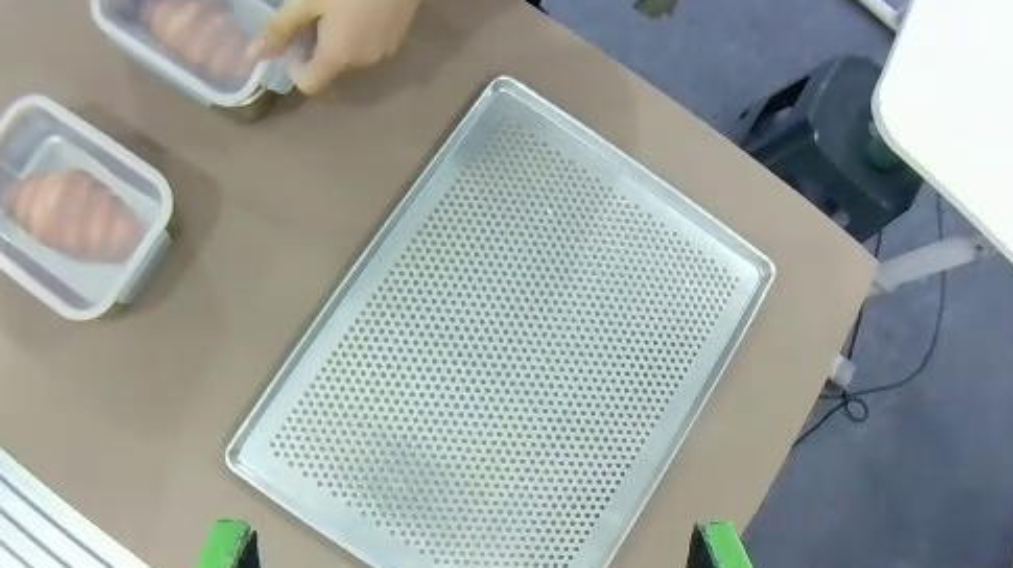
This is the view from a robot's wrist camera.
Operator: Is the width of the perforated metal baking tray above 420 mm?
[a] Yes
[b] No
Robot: [b] No
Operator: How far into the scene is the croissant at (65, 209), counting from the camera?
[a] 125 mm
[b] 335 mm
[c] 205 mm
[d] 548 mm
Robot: [d] 548 mm
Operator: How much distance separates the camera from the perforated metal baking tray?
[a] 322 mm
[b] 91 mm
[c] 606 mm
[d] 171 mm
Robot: [c] 606 mm
